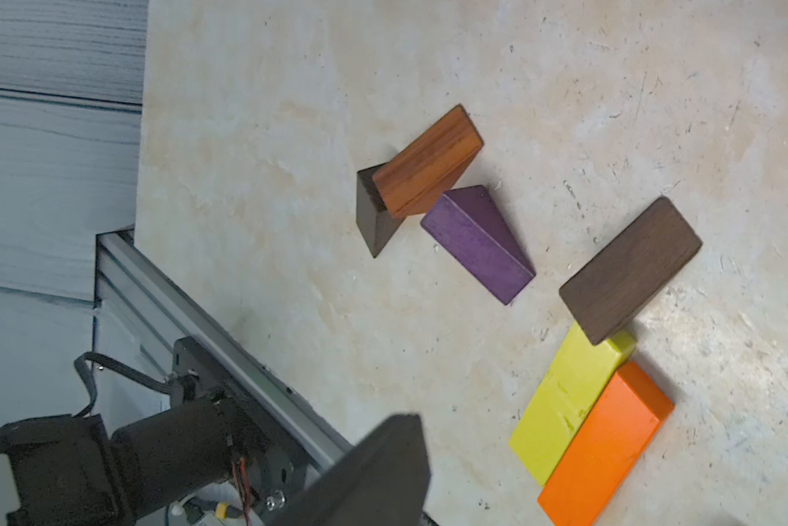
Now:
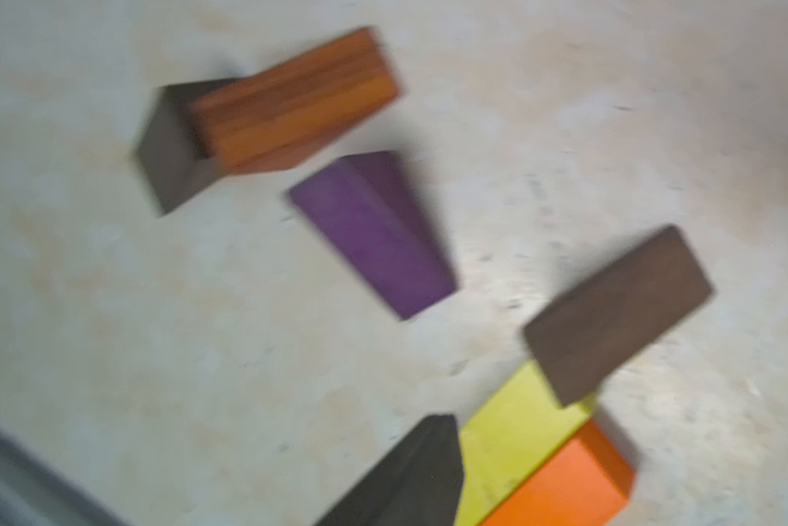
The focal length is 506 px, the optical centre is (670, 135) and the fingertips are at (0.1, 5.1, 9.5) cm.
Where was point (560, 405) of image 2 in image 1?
[593, 343]
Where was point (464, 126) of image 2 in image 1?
[521, 156]
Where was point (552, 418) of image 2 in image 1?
[598, 358]
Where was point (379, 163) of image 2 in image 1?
[477, 194]
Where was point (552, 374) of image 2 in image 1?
[582, 320]
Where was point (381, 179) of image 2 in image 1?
[477, 203]
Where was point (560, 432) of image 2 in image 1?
[606, 369]
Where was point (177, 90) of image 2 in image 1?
[365, 172]
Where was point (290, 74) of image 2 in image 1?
[419, 146]
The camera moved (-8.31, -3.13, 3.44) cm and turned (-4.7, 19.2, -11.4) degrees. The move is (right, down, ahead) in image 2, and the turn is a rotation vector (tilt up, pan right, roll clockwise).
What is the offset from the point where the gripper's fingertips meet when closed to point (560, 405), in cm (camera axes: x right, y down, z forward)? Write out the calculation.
Match in image 1: (593, 343)
Lens distortion: small
With the camera's turn undone = (593, 343) rotated by (4.7, -19.2, 11.4) degrees = (367, 280)
Disparity in x = 367 - 560 = -193 px
Pixels from centre = 367 - 670 = -303 px
Depth = (focal length * move right - pixels from centre * move ahead) / disparity = (506 * (-8.31) - (-303) * 3.44) / (-193) = (-4204.86 - (-1042.32)) / (-193) = -3162.54 / (-193) = 16.4 cm
Right of the camera ~ -3.6 cm
Down from the camera ~ 8.1 cm
Offset = (right, down, depth) - fingertips = (-3.6, 8.1, 16.4) - (0.1, 5.1, 9.5) = (-3.7, 3.0, 6.9) cm
Between the fingers? no
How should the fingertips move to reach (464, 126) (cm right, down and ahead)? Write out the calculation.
Match in image 1: (521, 156)
Lens distortion: small
With the camera's turn undone = (521, 156) rotated by (4.7, -19.2, 11.4) degrees = (311, 60)
Disparity in x = 311 - 464 = -153 px
Pixels from centre = 311 - 670 = -359 px
Depth = (focal length * move right - pixels from centre * move ahead) / disparity = (506 * (-8.31) - (-359) * 3.44) / (-153) = (-4204.86 - (-1234.96)) / (-153) = -2969.9 / (-153) = 19.4 cm
Right of the camera = (x - centre x) * depth / focal length = (464 - 670) * 19.4 / 506 = -7.9 cm
Down from the camera = (y - centre y) * depth / focal length = (126 - 135) * 19.4 / 506 = -0.3 cm
Offset = (right, down, depth) - fingertips = (-7.9, -0.3, 19.4) - (0.1, 5.1, 9.5) = (-8.0, -5.4, 9.9) cm
Between the fingers? no
